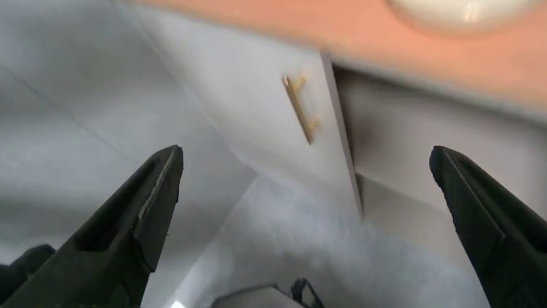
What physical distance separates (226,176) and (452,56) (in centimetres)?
79.0

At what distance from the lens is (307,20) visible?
37.4cm

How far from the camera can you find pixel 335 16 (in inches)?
14.37

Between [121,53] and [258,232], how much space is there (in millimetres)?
711

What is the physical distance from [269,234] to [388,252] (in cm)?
38.6

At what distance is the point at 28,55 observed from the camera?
525 millimetres

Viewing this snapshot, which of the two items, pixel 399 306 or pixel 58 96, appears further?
pixel 399 306

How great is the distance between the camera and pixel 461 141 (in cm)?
61.8

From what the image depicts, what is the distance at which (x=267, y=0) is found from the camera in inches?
16.55

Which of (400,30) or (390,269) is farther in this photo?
(390,269)

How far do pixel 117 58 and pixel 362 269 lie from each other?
32.24 inches

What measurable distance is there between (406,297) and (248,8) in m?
0.82

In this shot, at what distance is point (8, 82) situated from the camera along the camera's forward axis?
51.9cm

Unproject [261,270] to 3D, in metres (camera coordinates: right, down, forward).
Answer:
(-0.037, 0.381, 1.054)

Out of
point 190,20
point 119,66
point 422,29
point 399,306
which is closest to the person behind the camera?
point 422,29

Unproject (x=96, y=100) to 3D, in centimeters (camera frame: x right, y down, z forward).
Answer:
(-33.1, -10.0, 62.5)

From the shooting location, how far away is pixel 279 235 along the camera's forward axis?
1080 mm

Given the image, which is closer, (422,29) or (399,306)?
(422,29)

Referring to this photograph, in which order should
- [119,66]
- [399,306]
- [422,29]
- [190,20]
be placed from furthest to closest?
[399,306] → [119,66] → [190,20] → [422,29]

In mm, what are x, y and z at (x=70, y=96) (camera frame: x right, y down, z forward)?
(-359, -102, 590)

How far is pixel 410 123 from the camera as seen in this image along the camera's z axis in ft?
2.19

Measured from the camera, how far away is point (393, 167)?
2.088ft

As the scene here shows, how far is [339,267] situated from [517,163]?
56.9 cm
